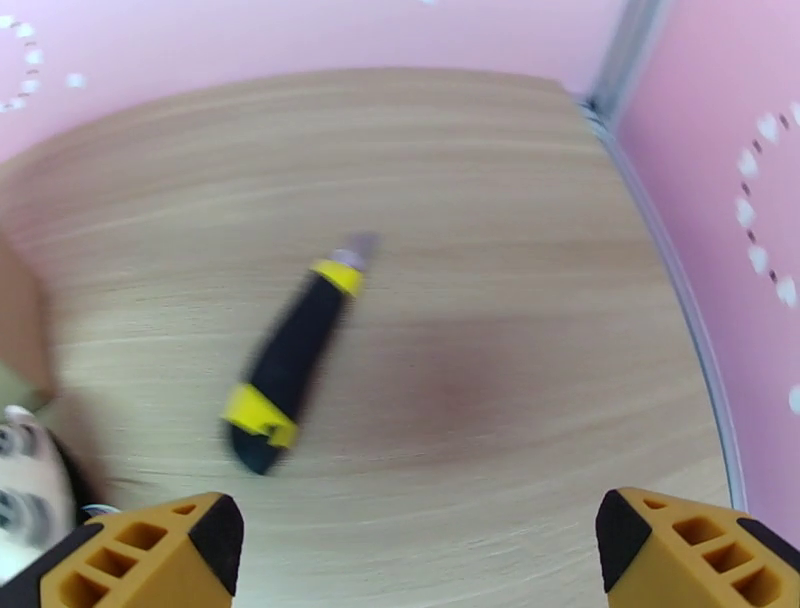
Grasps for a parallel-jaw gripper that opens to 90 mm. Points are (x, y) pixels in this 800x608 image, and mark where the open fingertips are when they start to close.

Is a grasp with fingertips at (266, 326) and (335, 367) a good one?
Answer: Yes

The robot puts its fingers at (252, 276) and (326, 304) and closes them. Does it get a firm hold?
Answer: No

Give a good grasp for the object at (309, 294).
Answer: [[252, 341], [337, 372]]

